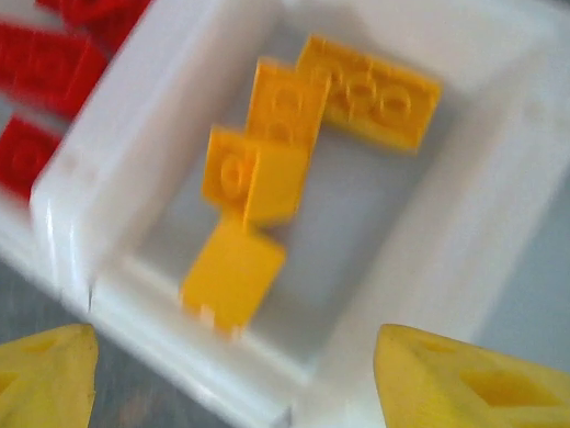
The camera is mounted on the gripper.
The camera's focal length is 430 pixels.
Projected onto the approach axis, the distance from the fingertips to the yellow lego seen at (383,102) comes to 11.8 cm.
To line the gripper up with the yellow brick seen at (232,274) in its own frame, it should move 0.2 cm to the left and 3.9 cm down.
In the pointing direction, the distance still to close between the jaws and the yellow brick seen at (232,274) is 7.4 cm.
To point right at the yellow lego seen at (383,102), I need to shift 6.5 cm to the right and 2.2 cm up.
